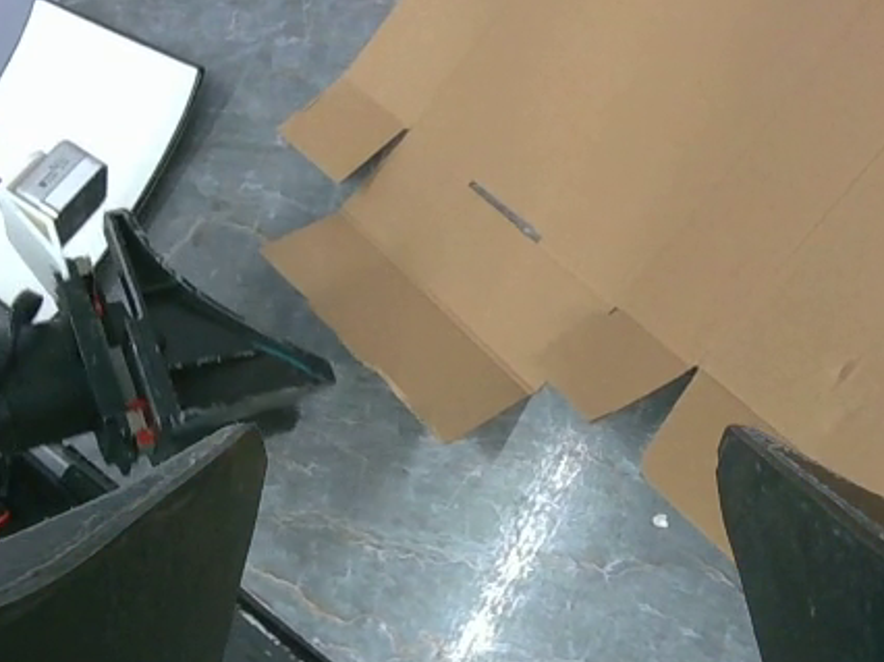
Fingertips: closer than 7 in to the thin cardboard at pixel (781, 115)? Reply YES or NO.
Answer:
NO
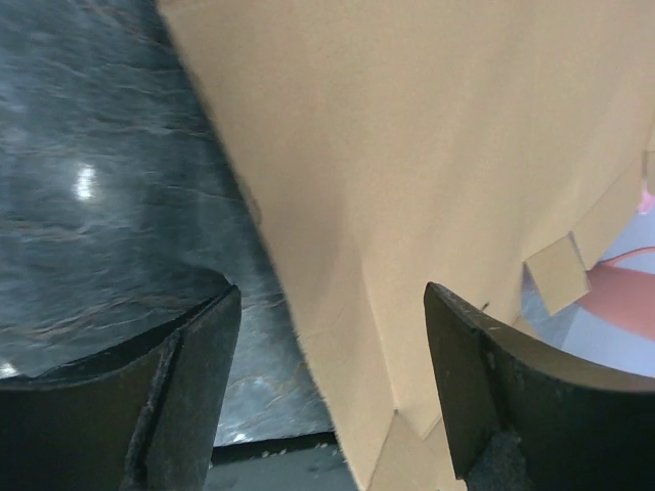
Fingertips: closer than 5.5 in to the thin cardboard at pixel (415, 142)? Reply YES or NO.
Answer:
YES
